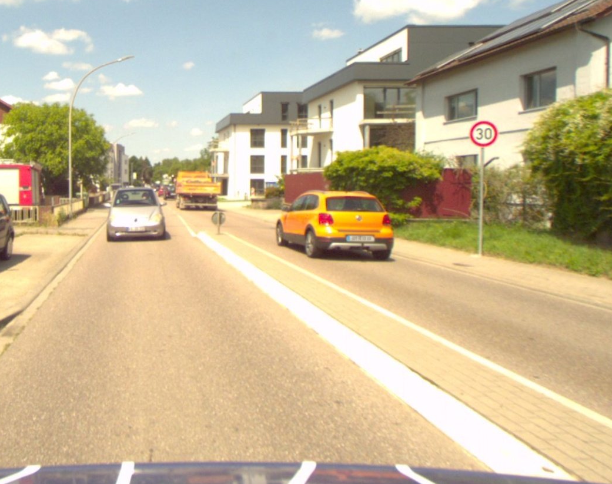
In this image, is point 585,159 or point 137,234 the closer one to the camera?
point 585,159

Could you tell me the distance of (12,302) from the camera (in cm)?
697

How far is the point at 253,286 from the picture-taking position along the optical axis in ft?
28.6

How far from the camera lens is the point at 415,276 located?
11.3 metres

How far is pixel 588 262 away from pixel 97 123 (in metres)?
33.8

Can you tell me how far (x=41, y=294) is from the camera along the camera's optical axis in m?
7.62

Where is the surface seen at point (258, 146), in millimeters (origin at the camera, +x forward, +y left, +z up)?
(73156, 6802, 12839)

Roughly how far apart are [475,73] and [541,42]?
411cm

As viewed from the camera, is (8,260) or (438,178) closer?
(8,260)

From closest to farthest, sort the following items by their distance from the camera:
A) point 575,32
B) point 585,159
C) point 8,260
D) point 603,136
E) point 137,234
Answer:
point 8,260, point 603,136, point 585,159, point 137,234, point 575,32

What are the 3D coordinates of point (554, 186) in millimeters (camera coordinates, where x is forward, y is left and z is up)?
(13891, -4970, 1287)

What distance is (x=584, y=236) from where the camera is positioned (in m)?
13.2

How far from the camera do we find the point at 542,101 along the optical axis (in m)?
24.8

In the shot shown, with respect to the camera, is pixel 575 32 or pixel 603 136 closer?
pixel 603 136

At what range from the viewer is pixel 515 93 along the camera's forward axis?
25642 millimetres

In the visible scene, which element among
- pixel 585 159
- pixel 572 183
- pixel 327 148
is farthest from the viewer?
pixel 327 148

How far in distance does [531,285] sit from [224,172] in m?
65.7

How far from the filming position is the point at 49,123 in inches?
1269

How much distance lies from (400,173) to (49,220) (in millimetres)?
12059

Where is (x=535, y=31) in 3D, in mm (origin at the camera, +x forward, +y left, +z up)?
(23960, -8225, 8192)

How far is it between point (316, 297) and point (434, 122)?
1008 inches

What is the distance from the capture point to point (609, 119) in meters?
11.4

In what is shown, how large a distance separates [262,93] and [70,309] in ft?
228
